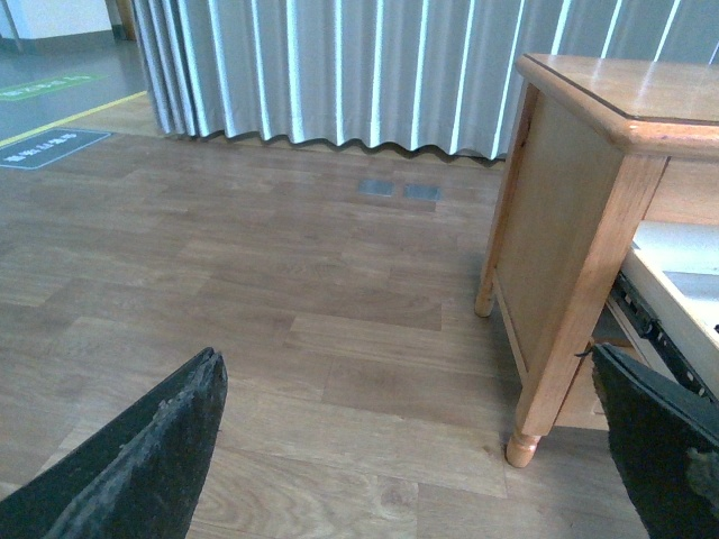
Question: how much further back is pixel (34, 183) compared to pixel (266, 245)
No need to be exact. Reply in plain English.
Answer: Estimated 26 cm.

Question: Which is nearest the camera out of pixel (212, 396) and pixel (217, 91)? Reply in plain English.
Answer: Pixel (212, 396) is closest.

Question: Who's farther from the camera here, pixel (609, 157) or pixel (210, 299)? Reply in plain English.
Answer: Probably pixel (210, 299).

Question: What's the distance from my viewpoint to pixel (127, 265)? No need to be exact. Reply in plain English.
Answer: 107 cm from the camera.

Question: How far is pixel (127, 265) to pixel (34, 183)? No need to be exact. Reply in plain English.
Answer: About 68 cm.

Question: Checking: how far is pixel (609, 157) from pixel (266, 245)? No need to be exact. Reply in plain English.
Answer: That's roughly 91 cm.

